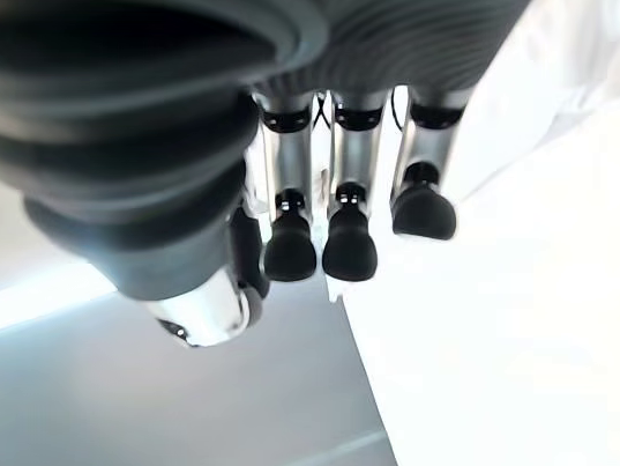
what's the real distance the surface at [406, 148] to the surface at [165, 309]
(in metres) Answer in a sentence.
Measured in 3D, the distance from the surface at [406, 148] to the surface at [165, 309] is 0.095 m.
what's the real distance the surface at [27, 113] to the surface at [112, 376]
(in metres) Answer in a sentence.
Measured in 3D, the distance from the surface at [27, 113] to the surface at [112, 376] is 1.096 m.
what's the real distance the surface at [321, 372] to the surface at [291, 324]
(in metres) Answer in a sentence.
Measured in 3D, the distance from the surface at [321, 372] to the surface at [291, 324] is 0.156 m.
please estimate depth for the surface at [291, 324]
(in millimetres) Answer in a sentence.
Along the camera's viewing axis, the surface at [291, 324] is 1010 mm out.
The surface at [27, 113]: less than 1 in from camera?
no
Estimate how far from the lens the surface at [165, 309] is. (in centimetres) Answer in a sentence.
From the viewpoint of this photo, the surface at [165, 309] is 10.8 cm away.
